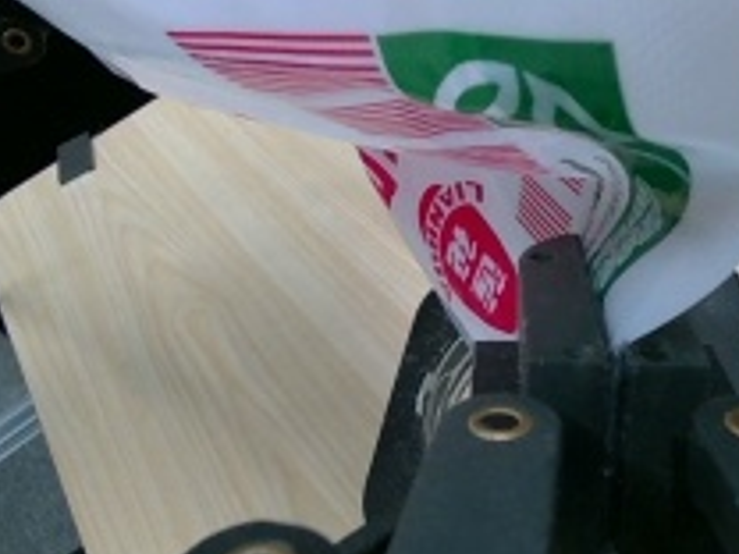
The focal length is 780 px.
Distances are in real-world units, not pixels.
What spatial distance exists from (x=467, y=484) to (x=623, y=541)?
0.085 ft

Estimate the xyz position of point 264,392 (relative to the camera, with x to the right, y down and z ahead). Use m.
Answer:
(-0.037, 0.043, 0.303)

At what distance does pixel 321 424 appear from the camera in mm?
281

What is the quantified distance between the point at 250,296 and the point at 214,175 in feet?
0.344

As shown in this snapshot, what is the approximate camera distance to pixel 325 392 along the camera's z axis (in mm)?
290

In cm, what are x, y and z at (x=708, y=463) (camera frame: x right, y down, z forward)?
(3.0, 1.7, 6.5)

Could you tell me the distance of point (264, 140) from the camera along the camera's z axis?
428 millimetres

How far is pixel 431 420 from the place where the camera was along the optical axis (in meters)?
0.157

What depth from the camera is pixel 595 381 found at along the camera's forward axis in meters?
0.075

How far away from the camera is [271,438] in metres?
0.287

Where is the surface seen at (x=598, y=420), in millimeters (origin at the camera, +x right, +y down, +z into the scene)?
(23, 15, 76)

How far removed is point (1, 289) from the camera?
43.1 centimetres

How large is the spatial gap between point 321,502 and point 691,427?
0.667 feet

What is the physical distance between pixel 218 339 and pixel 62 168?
0.221 meters

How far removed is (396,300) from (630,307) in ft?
0.721

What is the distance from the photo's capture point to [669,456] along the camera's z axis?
0.076m

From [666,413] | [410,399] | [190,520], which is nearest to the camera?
[666,413]

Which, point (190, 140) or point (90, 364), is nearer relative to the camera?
point (90, 364)

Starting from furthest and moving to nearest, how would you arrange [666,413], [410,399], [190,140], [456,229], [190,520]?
[190,140] > [190,520] > [410,399] > [456,229] > [666,413]

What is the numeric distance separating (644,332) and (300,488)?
20.2 centimetres

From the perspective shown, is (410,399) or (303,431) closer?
(410,399)

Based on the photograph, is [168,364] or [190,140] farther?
[190,140]

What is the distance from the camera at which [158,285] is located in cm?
37.8
